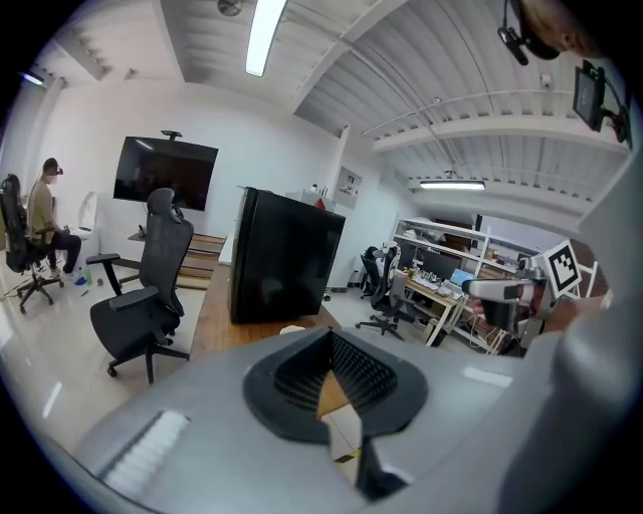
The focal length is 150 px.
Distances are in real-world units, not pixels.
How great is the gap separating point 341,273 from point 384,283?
112.7cm

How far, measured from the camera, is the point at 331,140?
214.3 centimetres

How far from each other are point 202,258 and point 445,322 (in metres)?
3.785

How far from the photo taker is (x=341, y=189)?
2.264m

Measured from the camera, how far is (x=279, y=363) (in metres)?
0.061

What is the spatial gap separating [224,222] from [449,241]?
17.529 ft

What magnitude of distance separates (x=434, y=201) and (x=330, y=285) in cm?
319.4

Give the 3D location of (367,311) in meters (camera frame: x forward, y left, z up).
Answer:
(2.344, -0.704, -0.943)

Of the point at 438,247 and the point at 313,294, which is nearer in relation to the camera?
the point at 313,294

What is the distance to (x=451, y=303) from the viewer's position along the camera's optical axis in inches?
57.98

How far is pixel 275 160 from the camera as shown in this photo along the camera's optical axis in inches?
72.80

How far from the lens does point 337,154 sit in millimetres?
2197

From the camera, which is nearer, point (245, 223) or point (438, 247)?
point (245, 223)

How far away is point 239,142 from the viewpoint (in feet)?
5.080

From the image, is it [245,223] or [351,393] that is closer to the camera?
[351,393]

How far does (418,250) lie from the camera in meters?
3.348

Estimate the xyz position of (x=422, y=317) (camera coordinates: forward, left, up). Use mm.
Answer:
(2376, -1799, -1166)
